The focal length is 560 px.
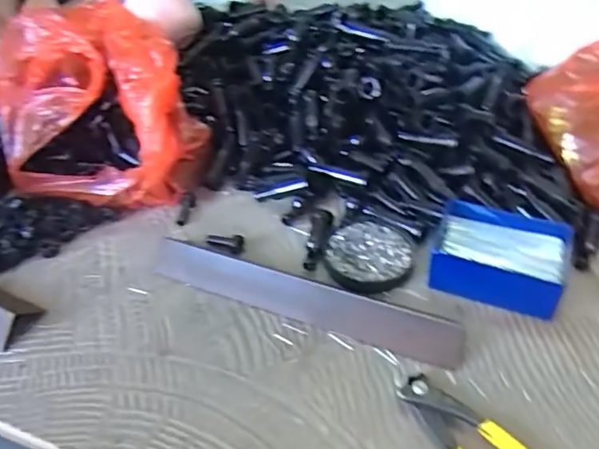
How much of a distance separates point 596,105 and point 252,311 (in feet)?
1.306

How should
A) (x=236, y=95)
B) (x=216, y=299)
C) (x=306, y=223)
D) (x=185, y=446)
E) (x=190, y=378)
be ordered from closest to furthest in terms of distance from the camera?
(x=185, y=446) → (x=190, y=378) → (x=216, y=299) → (x=306, y=223) → (x=236, y=95)

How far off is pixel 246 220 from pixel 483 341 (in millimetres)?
261

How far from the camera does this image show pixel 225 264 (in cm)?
51.6

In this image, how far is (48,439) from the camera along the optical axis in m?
0.416

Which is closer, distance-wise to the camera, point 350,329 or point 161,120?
point 350,329

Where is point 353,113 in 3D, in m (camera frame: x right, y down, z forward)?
(0.058, -0.121, 0.610)

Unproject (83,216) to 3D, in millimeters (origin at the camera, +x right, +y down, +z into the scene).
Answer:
(-225, -9, 589)

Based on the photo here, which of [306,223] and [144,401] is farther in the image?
[306,223]

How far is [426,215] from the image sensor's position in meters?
0.552

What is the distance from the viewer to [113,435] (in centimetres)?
41.5

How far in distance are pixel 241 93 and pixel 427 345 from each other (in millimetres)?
361

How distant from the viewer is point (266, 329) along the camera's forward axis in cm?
48.6

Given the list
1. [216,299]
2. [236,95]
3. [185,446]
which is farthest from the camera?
[236,95]

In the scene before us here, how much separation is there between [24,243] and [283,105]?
1.030 ft

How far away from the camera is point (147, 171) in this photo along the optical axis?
57.1 centimetres

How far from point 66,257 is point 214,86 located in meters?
0.260

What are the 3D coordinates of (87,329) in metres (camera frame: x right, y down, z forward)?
(-0.185, 0.091, 0.492)

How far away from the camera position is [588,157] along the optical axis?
1.825 ft

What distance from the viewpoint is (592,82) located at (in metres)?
0.574

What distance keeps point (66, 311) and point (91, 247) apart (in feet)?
0.278

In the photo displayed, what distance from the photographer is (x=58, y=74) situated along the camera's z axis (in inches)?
25.48

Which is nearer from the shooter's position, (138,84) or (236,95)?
(138,84)
